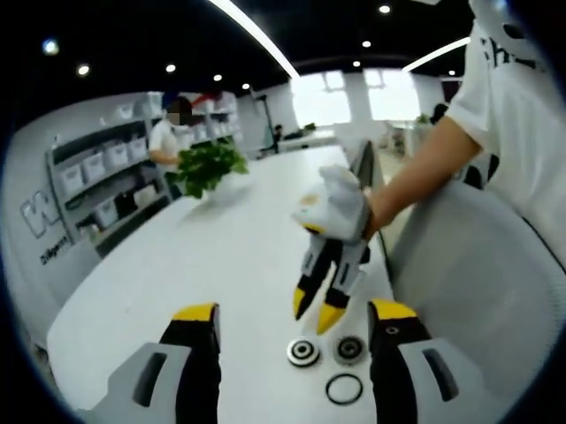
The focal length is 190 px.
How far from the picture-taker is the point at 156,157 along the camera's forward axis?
3.740 feet

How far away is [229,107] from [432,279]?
4843 millimetres

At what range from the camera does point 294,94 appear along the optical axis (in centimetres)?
429.4

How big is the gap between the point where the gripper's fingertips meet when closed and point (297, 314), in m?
0.147

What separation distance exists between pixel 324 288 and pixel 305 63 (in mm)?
4940

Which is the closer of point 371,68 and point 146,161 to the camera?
point 146,161

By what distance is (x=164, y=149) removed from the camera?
123.3 cm

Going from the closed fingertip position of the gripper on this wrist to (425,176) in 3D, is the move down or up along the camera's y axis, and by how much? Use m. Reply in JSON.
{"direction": "up", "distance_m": 0.116}

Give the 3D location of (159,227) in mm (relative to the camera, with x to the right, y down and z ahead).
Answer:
(-645, 55, 775)

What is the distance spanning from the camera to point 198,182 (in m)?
0.738

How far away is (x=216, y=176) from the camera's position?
0.741 m

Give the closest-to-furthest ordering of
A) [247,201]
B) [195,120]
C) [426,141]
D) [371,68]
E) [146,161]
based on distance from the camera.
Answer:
[426,141] < [247,201] < [146,161] < [195,120] < [371,68]

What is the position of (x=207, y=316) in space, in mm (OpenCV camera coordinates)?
(-45, 55, 85)

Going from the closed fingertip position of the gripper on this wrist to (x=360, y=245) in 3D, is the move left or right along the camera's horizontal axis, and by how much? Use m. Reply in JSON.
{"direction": "right", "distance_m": 0.079}

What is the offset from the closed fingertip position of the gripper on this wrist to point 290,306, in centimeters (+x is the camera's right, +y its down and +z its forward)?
(-0.1, 9.3, 17.3)

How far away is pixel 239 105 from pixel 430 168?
17.936 ft

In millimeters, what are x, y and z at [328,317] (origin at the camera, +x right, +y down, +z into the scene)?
(47, 121, 199)

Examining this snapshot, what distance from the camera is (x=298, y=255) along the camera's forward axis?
40.8cm

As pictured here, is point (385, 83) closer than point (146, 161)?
No

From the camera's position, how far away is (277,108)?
456.4 centimetres

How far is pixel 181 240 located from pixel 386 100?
5322 millimetres

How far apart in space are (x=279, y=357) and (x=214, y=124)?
4033 mm

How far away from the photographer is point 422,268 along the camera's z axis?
0.782 ft

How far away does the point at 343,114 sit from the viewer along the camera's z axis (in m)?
4.229

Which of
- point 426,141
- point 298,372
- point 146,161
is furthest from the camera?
point 146,161

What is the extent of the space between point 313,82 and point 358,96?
4.083ft
